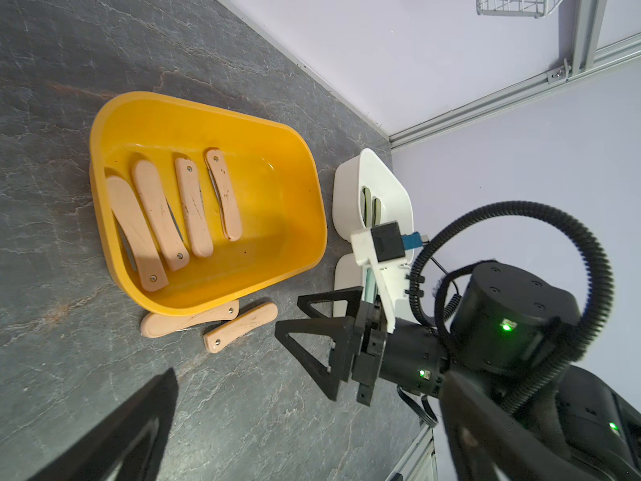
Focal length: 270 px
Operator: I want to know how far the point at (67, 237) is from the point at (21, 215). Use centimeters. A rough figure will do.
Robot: About 3 centimeters.
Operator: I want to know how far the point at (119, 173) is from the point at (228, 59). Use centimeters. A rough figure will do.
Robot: About 22 centimeters.
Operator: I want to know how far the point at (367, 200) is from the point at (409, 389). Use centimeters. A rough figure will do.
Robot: About 41 centimeters.
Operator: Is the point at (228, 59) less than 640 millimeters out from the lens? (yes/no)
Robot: Yes.
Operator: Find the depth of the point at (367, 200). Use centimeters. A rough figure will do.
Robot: About 60 centimeters.
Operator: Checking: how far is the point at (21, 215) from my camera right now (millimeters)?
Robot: About 177 millimeters.
